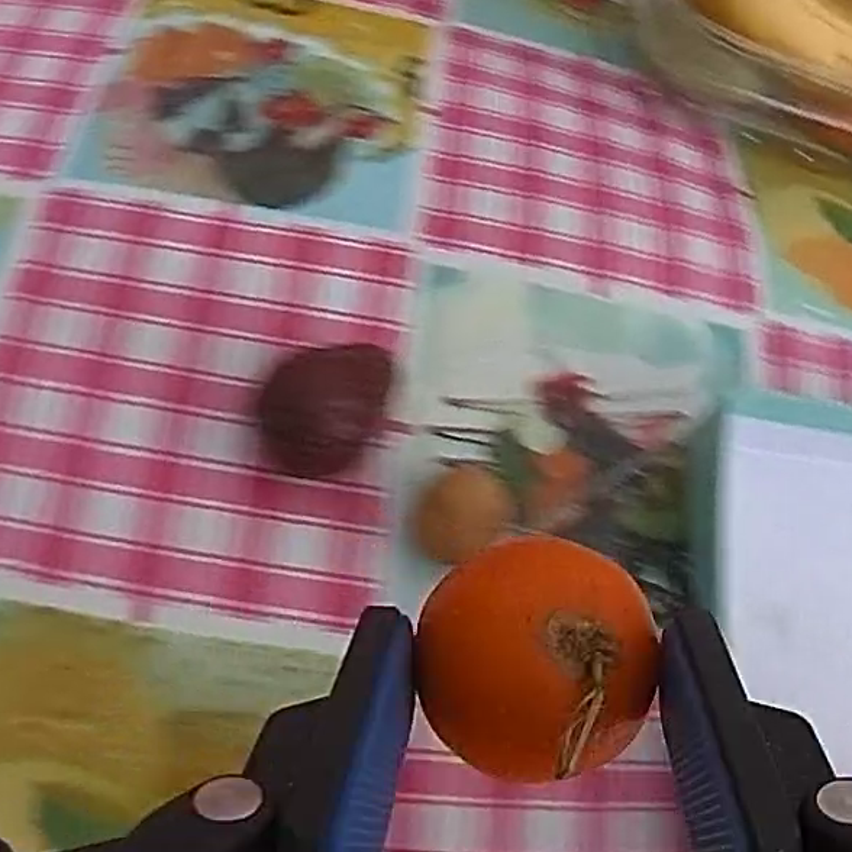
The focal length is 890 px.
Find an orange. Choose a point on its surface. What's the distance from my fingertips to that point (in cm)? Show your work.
Where the fingertips would meet: at (524, 629), depth: about 13.1 cm
Orange: at (539, 635), depth: about 10.8 cm
Ahead = object depth - fingertip depth = 10.8 - 13.1 = -2.3 cm
Right of the fingertips: about 0.2 cm
Down from the fingertips: about -0.5 cm
Total distance = sqrt(ahead^2 + right^2 + down^2) = sqrt((-2.3)^2 + 0.2^2 + (-0.5)^2) = 2.4 cm
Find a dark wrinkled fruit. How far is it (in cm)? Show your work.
Pixel: (322, 406)
Edges: (255, 410), (386, 410)
Size in the image = 386 - 255 = 131 px
Physical size: about 3.4 cm
Distance from the camera = focal length * physical size / size in the image = 890 * 3.4 / 131 = 23.1 cm
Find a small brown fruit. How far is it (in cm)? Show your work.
Pixel: (467, 504)
Edges: (422, 551), (497, 476)
Size in the image = sqrt((497 - 422)^2 + (551 - 476)^2) = 106 px
Physical size: about 2.8 cm
Distance from the camera = focal length * physical size / size in the image = 890 * 2.8 / 106 = 23.5 cm
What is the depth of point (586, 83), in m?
0.348
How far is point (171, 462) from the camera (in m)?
0.227
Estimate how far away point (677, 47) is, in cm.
32.2
